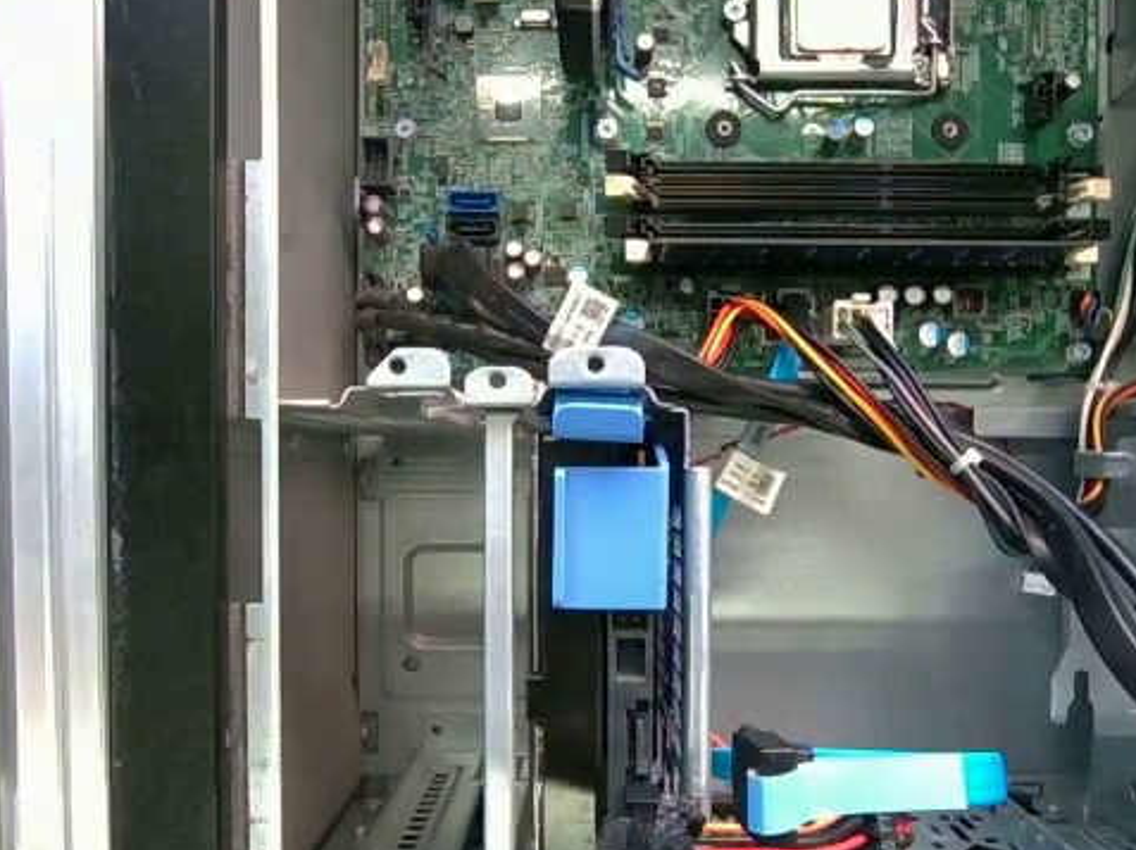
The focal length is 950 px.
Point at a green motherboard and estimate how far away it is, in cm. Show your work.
Pixel: (475, 110)
Edges: (363, 141), (1096, 141)
Size in the image = 1096 - 363 = 733 px
True size ≈ 24.1 cm
Distance = focal length * true size / size in the image = 950 * 24.1 / 733 = 31.2 cm
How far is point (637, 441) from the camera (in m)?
0.17
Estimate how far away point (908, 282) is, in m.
0.31
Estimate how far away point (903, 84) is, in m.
0.31
